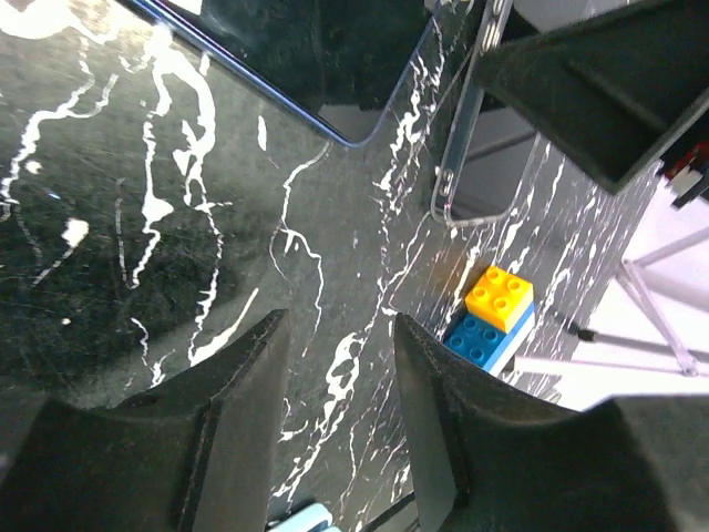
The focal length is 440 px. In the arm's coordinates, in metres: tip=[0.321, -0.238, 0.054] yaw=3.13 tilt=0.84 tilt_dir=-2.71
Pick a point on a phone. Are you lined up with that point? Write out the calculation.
Phone: at (330, 60)
Where the gripper would land, going straight down: (282, 285)
Offset right in the picture ≈ 0.018 m
Offset up in the picture ≈ 0.079 m
Picture right, in the arm's axes = (cos(yaw), sin(yaw)) = (cos(3.13), sin(3.13)) = (-1.000, 0.012)
Picture up, in the arm's axes = (-sin(yaw), cos(yaw)) = (-0.012, -1.000)
Move = offset right × picture right + offset up × picture up = 0.018 × (-1.000, 0.012) + 0.079 × (-0.012, -1.000) = (-0.019, -0.079) m
Target = tip + move = (0.321, -0.238) + (-0.019, -0.079) = (0.302, -0.317) m
Length of the move = √((-0.019)² + (-0.079)²) = 0.081 m
Lined up (within 0.02 m)? 0.081 ≥ 0.02, so no
